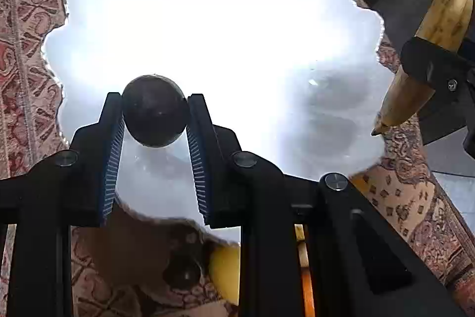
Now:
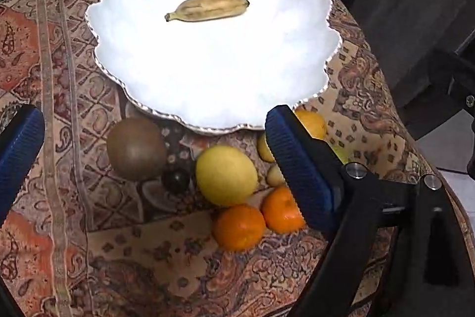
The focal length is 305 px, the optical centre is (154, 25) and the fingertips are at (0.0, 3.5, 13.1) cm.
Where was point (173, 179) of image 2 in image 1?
[182, 277]
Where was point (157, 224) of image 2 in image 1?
out of view
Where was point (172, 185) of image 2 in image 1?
[178, 281]
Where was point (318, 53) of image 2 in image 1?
[365, 97]
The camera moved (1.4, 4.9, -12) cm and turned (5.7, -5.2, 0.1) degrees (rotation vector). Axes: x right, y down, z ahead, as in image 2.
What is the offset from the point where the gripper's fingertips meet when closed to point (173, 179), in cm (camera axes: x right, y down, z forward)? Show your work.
Match in image 1: (182, 277)
Lens distortion: too large to triangulate
Estimated depth ≈ 25.9 cm
Right of the camera ≈ 1.8 cm
Down from the camera ≈ 14.4 cm
Offset = (right, down, depth) - fingertips = (1.8, 14.4, 25.9) - (0.0, 3.5, 13.1) = (1.8, 10.9, 12.8) cm
Is that point where the fingertips would close? no
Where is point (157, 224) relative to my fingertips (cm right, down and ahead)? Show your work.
Match in image 1: out of view, so can't triangulate
Estimated depth ≈ 24.7 cm
Right of the camera ≈ 0.3 cm
Down from the camera ≈ 19.1 cm
Offset = (right, down, depth) - fingertips = (0.3, 19.1, 24.7) - (0.0, 3.5, 13.1) = (0.3, 15.6, 11.6) cm
Is that point where the fingertips would close? no
